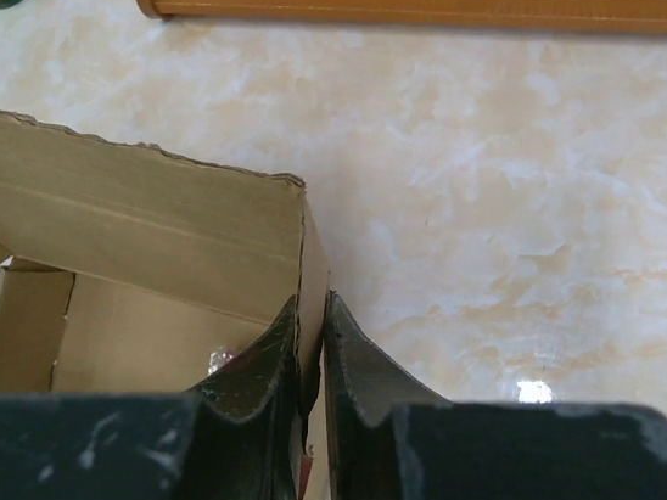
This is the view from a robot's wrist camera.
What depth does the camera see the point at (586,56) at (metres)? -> 0.292 m, roughly.
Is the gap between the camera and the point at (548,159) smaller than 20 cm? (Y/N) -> N
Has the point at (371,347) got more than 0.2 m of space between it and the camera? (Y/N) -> N
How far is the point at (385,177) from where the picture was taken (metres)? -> That's 0.294 m.
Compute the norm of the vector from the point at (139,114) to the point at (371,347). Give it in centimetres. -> About 29.9 cm, straight-line.
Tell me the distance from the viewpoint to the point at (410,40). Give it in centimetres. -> I'd say 31.4 cm.
